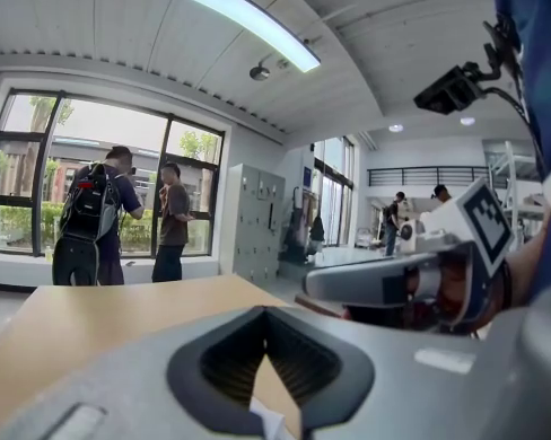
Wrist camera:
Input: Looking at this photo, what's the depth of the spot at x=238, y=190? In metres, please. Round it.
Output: about 2.2 m
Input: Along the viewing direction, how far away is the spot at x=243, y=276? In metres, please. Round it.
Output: about 2.3 m
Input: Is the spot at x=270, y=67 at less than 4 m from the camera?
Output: yes
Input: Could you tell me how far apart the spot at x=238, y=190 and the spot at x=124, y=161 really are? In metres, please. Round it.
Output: about 1.4 m
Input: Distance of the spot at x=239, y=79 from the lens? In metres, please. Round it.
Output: about 1.8 m
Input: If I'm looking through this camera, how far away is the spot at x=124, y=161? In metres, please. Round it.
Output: about 0.9 m
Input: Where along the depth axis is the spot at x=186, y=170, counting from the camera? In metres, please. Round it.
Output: about 2.3 m
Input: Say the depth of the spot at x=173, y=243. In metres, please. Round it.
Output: about 1.3 m
